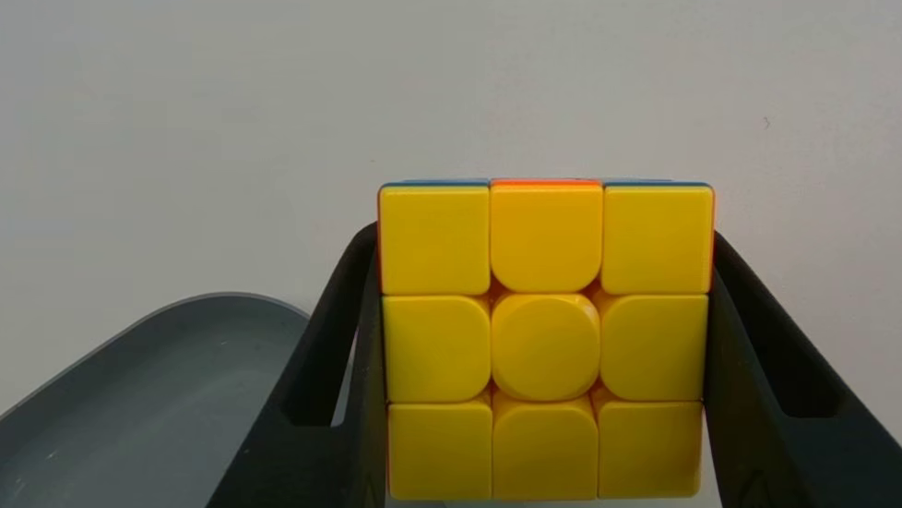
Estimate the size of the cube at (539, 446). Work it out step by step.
Actual span ~ 2.0 cm
Edges: (492, 446), (598, 446)
Span in pixels = 598 - 492 = 106 px
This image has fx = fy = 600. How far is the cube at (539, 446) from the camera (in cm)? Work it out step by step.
Depth = focal length * actual span / span in pixels = 600 * 2.0 / 106 = 11.3 cm
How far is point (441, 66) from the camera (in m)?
0.205
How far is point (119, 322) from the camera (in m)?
0.194
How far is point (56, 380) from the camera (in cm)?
16.5
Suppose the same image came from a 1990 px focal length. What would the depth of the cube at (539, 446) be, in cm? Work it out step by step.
Depth = focal length * actual span / span in pixels = 1990 * 2.0 / 106 = 37.5 cm
